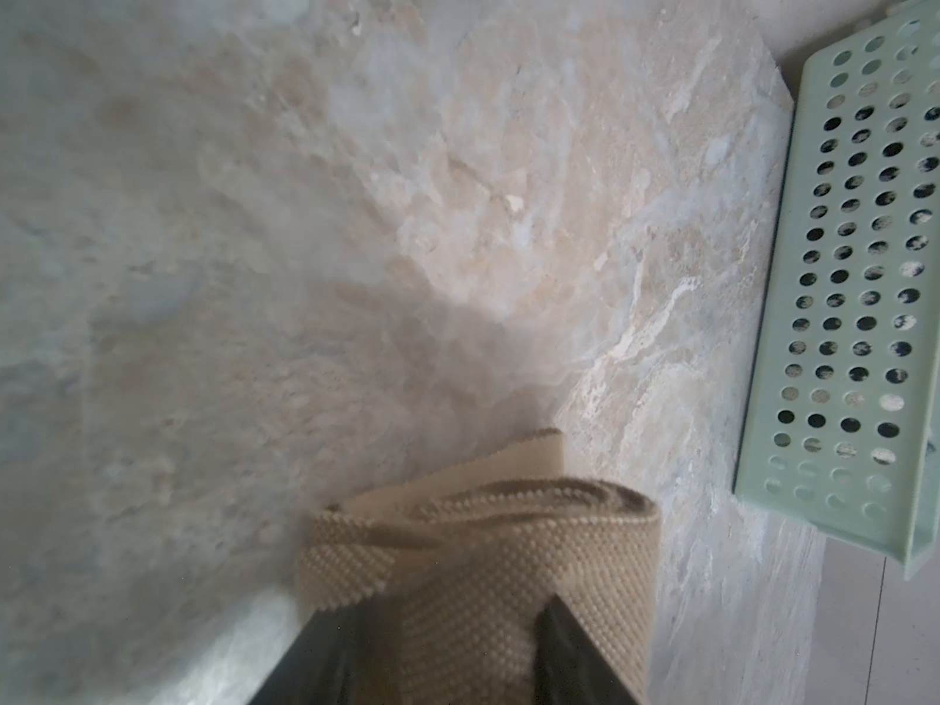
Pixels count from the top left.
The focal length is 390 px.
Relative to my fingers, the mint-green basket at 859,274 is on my right.
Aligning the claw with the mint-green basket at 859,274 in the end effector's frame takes 25.6 centimetres to the right and 2.5 centimetres up.
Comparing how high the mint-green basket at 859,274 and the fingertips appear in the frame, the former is higher.
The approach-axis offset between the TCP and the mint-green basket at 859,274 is 17.9 centimetres.
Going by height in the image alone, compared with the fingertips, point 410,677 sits lower.
